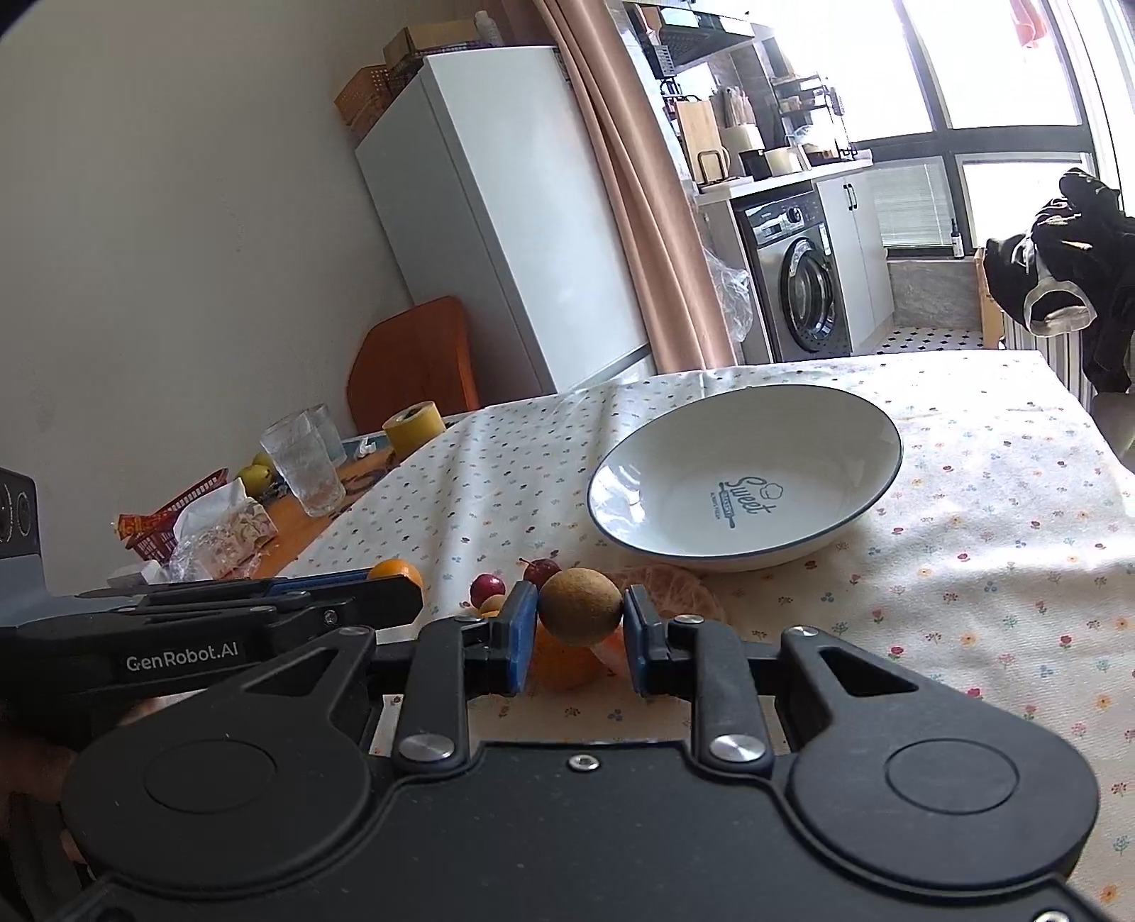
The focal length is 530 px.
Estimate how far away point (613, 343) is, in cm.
127.9
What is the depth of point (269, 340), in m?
1.222
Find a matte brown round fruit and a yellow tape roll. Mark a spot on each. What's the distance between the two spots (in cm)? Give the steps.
Matte brown round fruit: at (581, 603), depth ≈ 12.7 cm
Yellow tape roll: at (411, 427), depth ≈ 67.0 cm
Offset across the image ≈ 24.1 cm
Depth offset = 67.0 - 12.7 = 54.3 cm
Total distance = sqrt(offset across the image^2 + depth offset^2) = sqrt(24.1^2 + 54.3^2) = 59.4 cm
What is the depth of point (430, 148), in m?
1.011
